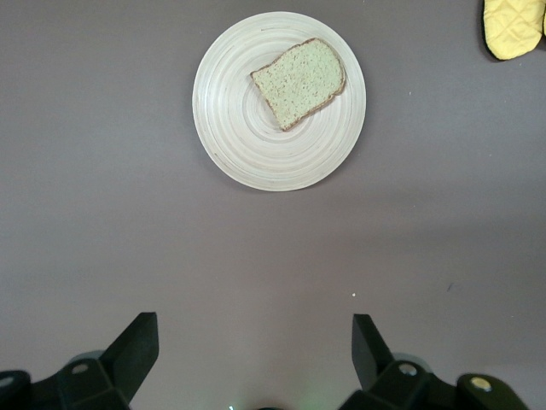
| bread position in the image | (300, 81) |
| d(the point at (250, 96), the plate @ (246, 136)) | 0.07 meters |
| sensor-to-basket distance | not found |
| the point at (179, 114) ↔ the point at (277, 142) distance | 0.19 meters |
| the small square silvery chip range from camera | no small square silvery chip in view |
